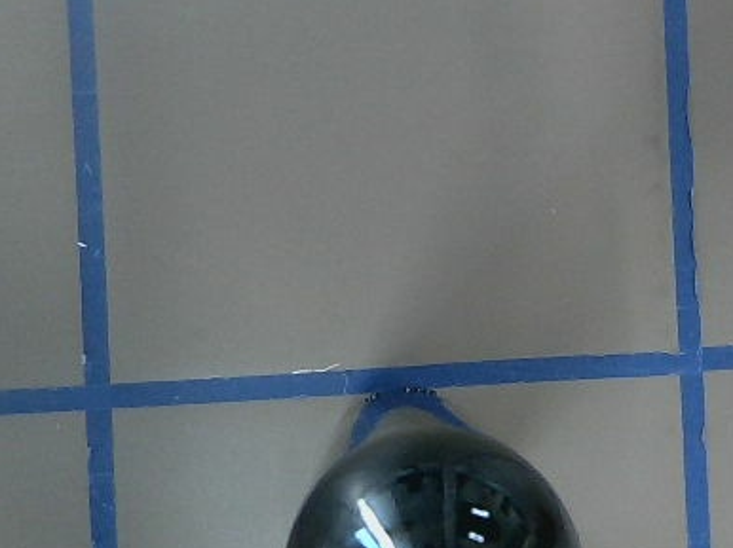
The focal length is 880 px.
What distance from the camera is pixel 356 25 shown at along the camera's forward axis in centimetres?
36.0

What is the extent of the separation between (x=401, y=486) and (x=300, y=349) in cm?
16.6

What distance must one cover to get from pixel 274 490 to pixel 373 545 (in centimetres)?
17.8

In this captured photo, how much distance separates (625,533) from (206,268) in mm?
204

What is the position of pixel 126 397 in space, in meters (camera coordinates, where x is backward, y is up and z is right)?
(-0.360, -0.050, -0.096)

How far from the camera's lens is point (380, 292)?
1.176 feet

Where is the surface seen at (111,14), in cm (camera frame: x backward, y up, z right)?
(-36.1, 10.4, -10.2)

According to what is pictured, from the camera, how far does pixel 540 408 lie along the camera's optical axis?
14.05 inches

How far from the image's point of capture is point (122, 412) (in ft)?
1.180

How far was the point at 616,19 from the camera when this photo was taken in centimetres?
35.8

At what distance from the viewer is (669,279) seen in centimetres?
35.7

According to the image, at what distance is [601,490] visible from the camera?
0.356m

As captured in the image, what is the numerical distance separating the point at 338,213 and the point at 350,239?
12 millimetres

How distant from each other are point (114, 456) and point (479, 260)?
0.546 feet

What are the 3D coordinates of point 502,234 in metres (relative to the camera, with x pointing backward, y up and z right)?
(-0.358, 0.016, 0.056)

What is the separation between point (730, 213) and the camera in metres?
0.357

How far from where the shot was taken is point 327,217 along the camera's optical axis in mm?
359
